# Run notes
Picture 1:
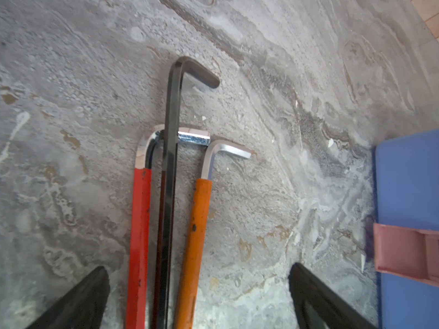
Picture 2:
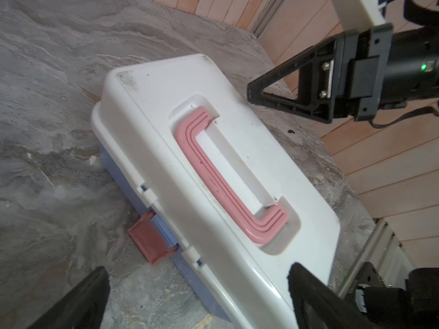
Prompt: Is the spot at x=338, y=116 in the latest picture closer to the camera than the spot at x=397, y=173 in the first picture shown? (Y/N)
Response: Y

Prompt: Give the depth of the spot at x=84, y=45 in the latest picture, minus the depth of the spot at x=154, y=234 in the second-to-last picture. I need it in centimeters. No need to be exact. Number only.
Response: 17

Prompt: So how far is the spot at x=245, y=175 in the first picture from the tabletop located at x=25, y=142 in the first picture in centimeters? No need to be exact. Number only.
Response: 14

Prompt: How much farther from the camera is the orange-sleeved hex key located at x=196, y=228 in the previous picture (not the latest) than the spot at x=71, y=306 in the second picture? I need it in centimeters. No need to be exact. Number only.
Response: 6

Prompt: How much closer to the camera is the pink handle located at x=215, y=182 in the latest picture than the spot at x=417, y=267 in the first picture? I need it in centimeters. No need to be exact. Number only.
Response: 5

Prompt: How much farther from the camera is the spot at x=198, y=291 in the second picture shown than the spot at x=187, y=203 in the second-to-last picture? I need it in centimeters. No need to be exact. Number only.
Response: 8

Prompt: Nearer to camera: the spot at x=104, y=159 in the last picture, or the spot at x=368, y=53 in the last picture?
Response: spot at x=368, y=53 in the last picture

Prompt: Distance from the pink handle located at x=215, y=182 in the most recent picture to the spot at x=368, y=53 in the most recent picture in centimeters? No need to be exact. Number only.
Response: 15

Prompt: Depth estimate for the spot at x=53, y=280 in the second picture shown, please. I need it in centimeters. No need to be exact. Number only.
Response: 16

